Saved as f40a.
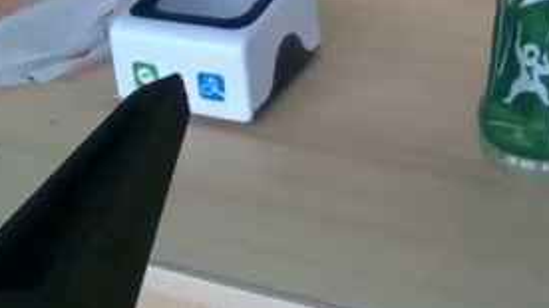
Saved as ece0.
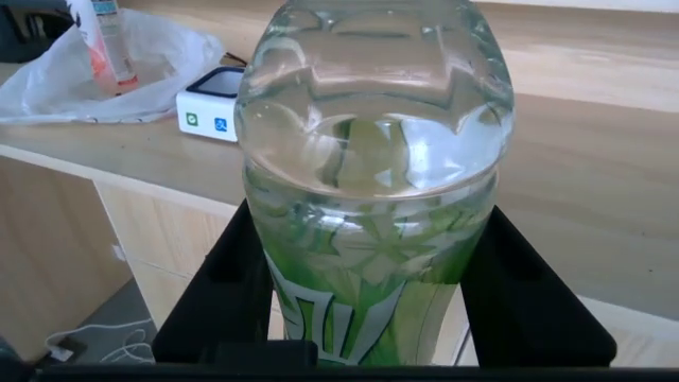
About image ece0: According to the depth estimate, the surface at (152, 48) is 26.2 inches from the camera.
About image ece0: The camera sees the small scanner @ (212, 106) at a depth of 16.7 inches.
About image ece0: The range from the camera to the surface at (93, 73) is 22.7 inches.
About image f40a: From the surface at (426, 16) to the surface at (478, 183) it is 7.8 inches.
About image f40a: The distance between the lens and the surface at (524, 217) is 12.1 inches.
